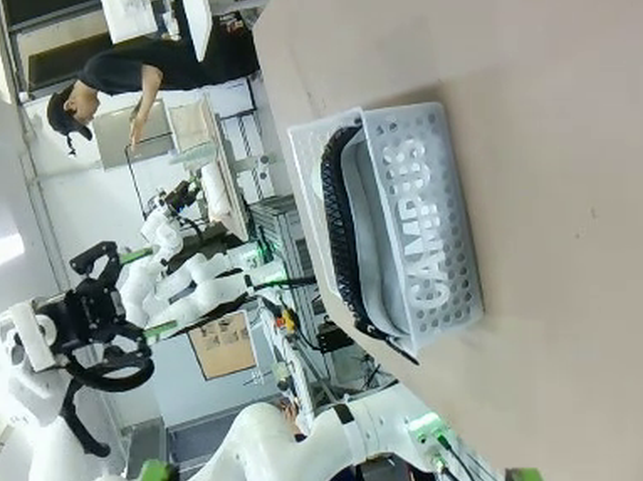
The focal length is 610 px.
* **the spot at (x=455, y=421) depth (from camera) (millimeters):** 667
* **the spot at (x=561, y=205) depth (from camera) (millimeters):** 365
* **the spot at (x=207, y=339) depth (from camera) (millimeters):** 3046
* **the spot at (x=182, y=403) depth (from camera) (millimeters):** 4930
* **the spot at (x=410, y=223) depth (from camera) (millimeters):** 487
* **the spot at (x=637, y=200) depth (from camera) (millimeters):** 293
